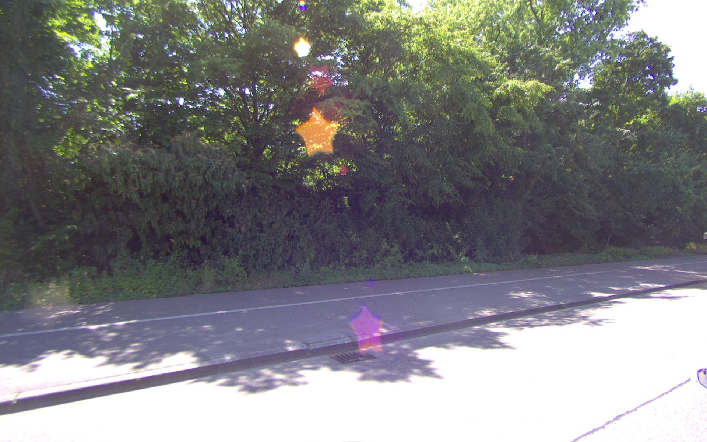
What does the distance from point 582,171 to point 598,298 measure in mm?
14440

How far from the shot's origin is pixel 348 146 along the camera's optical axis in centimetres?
1163

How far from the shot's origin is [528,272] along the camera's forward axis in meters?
12.2

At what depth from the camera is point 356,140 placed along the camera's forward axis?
11021mm

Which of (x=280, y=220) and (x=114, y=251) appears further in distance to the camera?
(x=280, y=220)

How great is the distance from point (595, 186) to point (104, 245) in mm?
23021

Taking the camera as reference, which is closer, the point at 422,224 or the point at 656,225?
the point at 422,224

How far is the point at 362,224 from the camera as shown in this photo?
482 inches

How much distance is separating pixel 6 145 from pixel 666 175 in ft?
89.6

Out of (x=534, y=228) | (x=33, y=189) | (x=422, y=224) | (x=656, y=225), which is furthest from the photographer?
(x=656, y=225)

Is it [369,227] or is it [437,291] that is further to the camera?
[369,227]

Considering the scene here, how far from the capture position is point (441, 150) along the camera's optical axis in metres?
12.8

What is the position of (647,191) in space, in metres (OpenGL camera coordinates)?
(16.16, 1.73, -20.10)

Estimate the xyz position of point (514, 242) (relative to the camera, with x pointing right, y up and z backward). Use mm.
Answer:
(6869, -764, -15676)

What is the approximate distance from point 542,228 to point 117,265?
1808 cm

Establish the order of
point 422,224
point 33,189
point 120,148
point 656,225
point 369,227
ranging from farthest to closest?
point 656,225
point 422,224
point 369,227
point 33,189
point 120,148

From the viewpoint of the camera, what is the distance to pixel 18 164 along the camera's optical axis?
24.3 feet

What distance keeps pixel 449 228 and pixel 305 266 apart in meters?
6.36

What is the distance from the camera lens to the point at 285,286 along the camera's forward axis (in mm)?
9125

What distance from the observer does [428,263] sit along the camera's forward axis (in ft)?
39.6

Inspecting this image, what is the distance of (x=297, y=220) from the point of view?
1195cm

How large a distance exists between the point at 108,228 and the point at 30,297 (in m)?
2.60

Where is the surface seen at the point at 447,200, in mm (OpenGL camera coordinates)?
(3946, 975, -15640)
